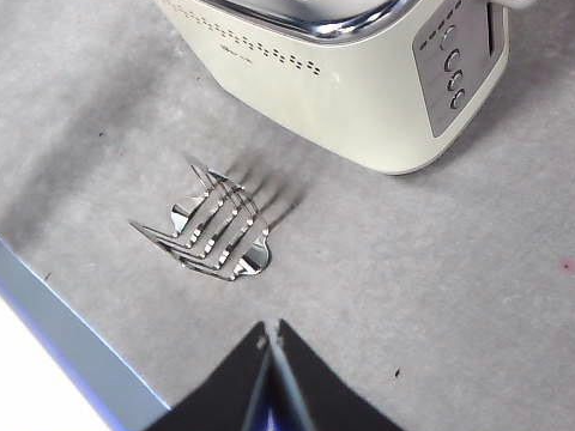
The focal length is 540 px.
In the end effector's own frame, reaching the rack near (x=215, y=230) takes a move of 50 millimeters to the left, 99 millimeters down and 338 millimeters forward.
